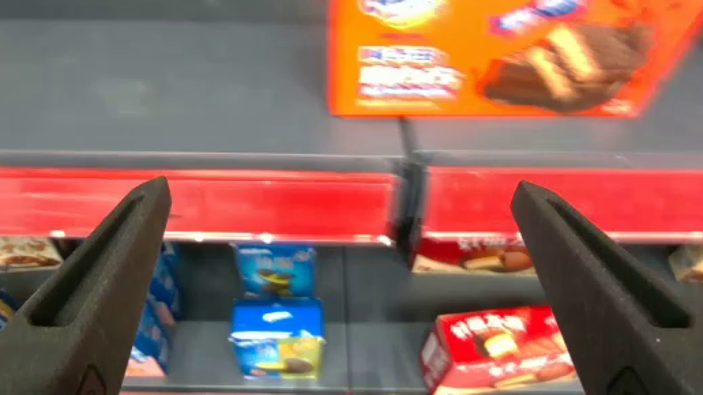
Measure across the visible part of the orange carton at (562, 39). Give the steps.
Physical size ≈ 18.1 cm
Endpoints: (330, 39), (695, 39)
Size in pixels = 695 - 330 = 365 px
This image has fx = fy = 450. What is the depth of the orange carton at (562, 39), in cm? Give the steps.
Distance from the camera = focal length × physical size / size in pixels = 450 × 18.1 / 365 = 22.3 cm
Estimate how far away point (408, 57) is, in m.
0.231
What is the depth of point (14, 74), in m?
0.289
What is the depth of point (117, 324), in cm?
9.0
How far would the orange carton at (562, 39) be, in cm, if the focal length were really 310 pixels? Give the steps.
Distance from the camera = focal length × physical size / size in pixels = 310 × 18.1 / 365 = 15.4 cm
